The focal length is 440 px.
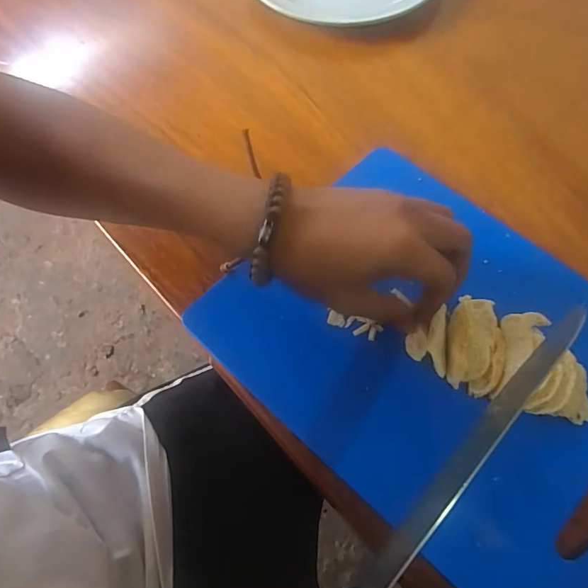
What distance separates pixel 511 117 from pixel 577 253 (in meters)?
0.154

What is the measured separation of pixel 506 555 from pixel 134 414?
1.168ft

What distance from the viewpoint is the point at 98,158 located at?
30.2cm

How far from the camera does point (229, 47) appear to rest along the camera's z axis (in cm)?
50.3

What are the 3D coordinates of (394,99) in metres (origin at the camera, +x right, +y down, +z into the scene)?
(0.100, -0.183, 0.458)

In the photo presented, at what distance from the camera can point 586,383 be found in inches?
11.36

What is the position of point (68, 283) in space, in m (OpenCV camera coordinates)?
(-0.601, -0.014, 1.248)

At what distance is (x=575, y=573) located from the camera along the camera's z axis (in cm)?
23.9

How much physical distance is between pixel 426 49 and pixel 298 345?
355mm

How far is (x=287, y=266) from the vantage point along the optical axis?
0.268 meters

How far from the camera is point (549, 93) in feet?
1.453

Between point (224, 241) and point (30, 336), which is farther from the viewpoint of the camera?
point (30, 336)

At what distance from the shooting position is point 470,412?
28.9 centimetres

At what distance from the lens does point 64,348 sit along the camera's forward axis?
1.128 m

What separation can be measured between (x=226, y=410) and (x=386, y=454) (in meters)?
0.227

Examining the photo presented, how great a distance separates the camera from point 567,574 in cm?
23.8

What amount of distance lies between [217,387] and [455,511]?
11.51 inches

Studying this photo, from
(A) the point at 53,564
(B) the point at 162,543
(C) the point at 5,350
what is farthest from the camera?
(C) the point at 5,350

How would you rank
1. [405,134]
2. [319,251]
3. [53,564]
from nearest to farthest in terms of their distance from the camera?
[319,251], [53,564], [405,134]

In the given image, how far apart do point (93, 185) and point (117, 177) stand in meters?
0.024

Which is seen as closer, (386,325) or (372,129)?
(386,325)

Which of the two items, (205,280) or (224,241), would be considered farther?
(205,280)

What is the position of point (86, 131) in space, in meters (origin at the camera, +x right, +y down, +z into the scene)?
(-0.128, -0.097, 0.304)
